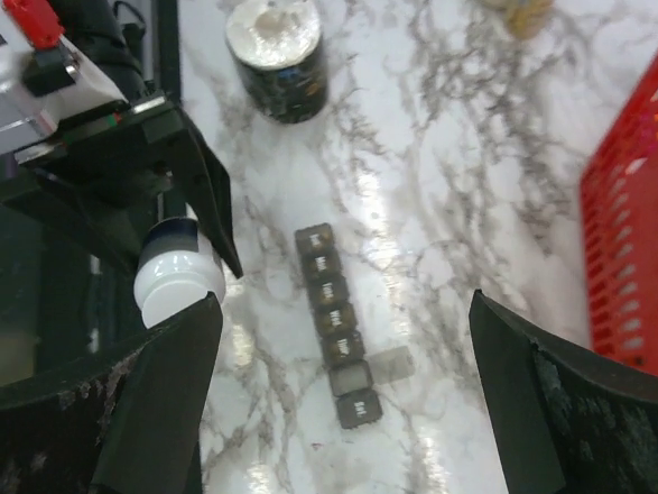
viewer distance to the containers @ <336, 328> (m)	0.423
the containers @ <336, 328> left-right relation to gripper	left
